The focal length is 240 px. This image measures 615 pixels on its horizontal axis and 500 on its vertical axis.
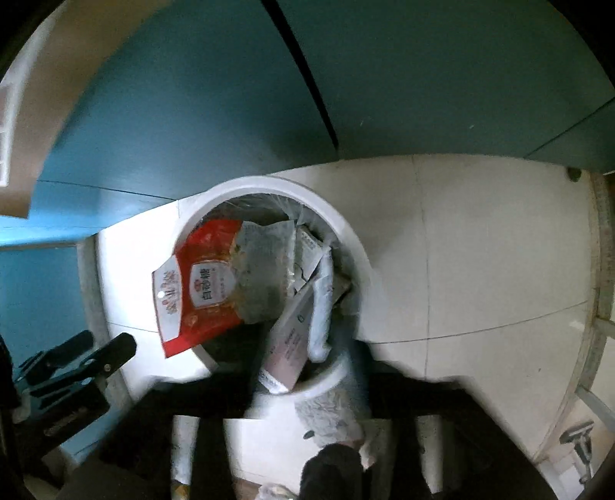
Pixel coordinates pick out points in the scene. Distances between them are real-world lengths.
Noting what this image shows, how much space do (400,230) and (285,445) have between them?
2.334ft

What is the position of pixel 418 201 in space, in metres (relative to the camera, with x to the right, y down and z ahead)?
(0.229, -0.112, 0.446)

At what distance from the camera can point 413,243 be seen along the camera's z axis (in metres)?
0.457

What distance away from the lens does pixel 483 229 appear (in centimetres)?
40.9

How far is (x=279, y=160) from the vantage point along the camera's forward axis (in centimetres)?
41.2

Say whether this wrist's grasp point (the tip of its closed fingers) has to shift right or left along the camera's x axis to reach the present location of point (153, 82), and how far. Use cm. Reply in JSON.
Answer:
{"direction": "left", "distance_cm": 11.8}

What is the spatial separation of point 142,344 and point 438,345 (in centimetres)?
99.4

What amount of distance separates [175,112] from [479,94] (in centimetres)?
30.7

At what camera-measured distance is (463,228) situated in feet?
1.386

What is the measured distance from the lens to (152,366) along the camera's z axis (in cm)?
72.1

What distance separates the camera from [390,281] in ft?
1.568

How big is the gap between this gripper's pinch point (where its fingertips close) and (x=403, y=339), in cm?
43.8

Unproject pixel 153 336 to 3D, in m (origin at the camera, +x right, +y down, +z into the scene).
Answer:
(-0.550, 0.289, 0.693)

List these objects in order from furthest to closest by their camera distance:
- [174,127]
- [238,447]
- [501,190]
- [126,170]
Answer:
[238,447] → [501,190] → [126,170] → [174,127]

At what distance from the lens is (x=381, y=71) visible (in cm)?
14.9

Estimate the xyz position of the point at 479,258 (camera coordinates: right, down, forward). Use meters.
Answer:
(0.373, 0.006, 0.417)

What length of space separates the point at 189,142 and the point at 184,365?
2.290 feet

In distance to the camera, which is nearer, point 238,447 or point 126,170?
point 126,170

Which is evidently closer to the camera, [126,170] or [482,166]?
[126,170]

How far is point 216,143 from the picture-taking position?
11.20 inches

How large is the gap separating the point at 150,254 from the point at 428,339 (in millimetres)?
833

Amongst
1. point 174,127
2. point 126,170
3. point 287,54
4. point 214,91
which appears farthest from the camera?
point 126,170

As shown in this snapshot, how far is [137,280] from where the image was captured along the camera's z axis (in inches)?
27.31

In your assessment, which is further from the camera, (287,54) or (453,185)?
(453,185)

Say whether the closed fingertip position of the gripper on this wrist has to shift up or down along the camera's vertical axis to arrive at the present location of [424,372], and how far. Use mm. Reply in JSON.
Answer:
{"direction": "down", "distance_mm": 241}

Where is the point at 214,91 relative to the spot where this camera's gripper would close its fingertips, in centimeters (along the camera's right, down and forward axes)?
(-8.1, -17.8, 2.9)

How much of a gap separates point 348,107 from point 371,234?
0.294 meters
